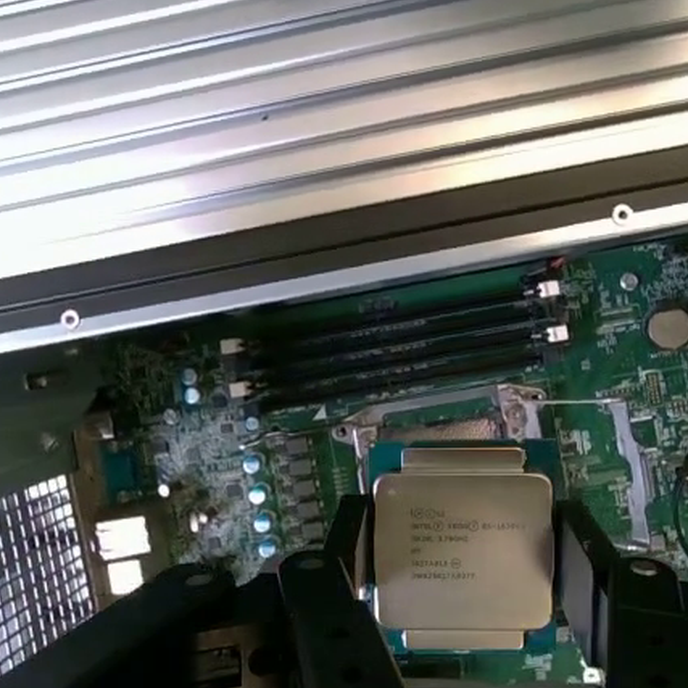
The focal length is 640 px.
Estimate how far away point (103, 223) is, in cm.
33.2
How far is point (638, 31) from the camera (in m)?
0.318
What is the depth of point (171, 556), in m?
0.313
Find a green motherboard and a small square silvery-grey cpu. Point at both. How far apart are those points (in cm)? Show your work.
Green motherboard: at (250, 414), depth ≈ 29.7 cm
Small square silvery-grey cpu: at (463, 540), depth ≈ 13.5 cm
Gap across the image ≈ 8.7 cm
Depth gap = 29.7 − 13.5 = 16.2 cm
Distance = √(gap across the image² + depth gap²) = √(8.7² + 16.2²) = 18.4 cm
